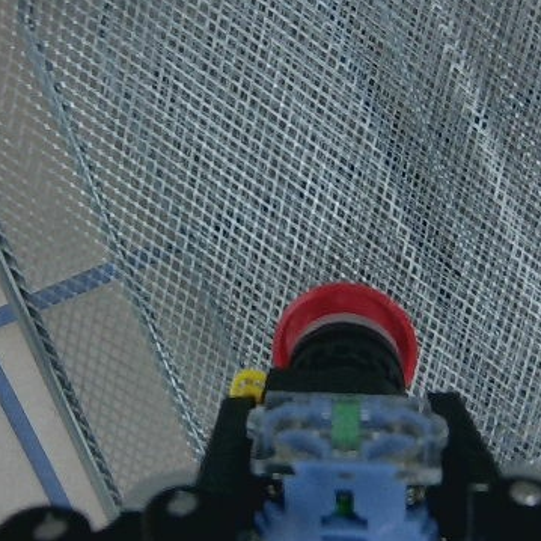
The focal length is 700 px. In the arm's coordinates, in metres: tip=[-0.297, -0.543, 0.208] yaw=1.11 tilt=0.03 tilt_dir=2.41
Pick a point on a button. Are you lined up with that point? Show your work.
Button: at (342, 350)
Spot straight below the gripper: (337, 436)
Gap right in the image ≈ 0.002 m
Gap up in the image ≈ 0.017 m
Image right, in the arm's axes = (cos(yaw), sin(yaw)) = (cos(1.11), sin(1.11)) = (0.445, 0.896)
Image up, in the arm's axes = (-sin(yaw), cos(yaw)) = (-0.896, 0.445)
Move = gap right * image right + gap up * image up = 0.002 * (0.445, 0.896) + 0.017 * (-0.896, 0.445) = (-0.014, 0.009) m
Goal = tip + move = (-0.297, -0.543) + (-0.014, 0.009) = (-0.311, -0.534) m
Distance to move = sqrt((-0.014)^2 + 0.009^2) = 0.017 m
Lined up (within 0.02 m)? 0.017 < 0.02, so yes
